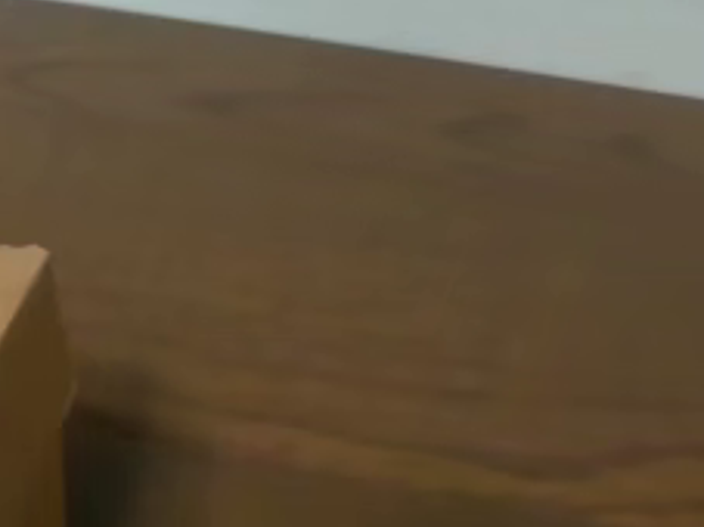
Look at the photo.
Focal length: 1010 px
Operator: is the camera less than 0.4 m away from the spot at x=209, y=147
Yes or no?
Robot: no
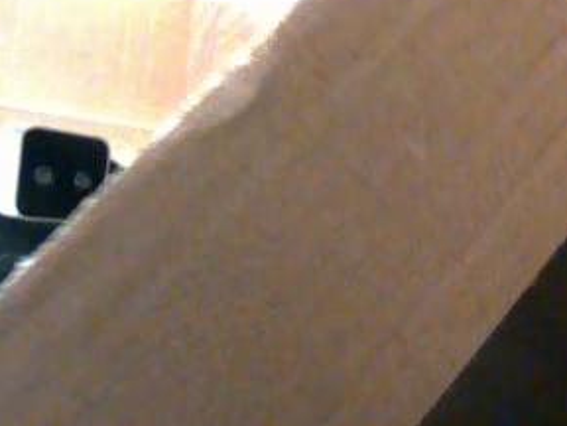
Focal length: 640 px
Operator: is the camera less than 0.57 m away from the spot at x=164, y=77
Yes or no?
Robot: no
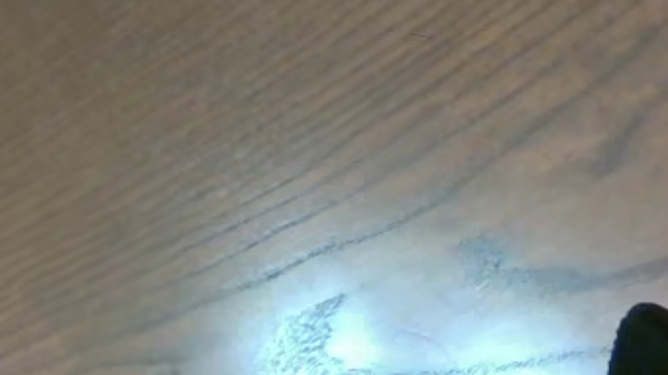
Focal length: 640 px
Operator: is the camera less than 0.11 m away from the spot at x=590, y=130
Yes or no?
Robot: no
